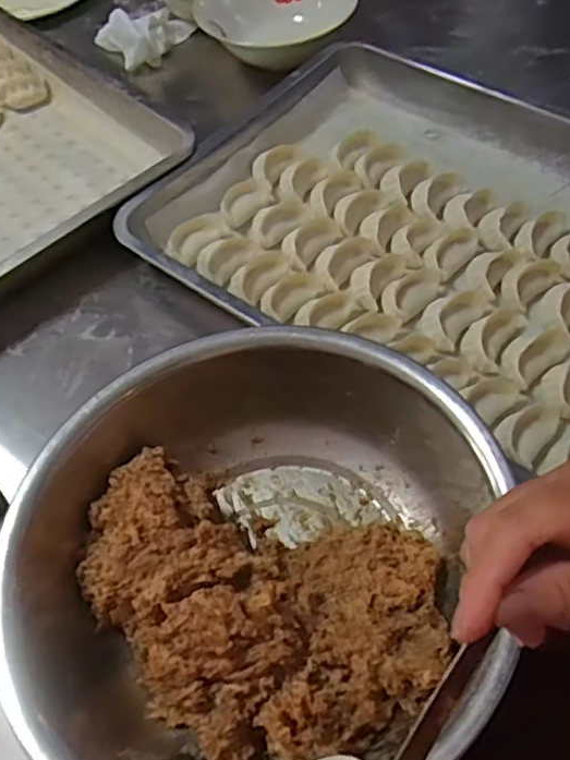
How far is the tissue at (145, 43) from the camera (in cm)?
76.1
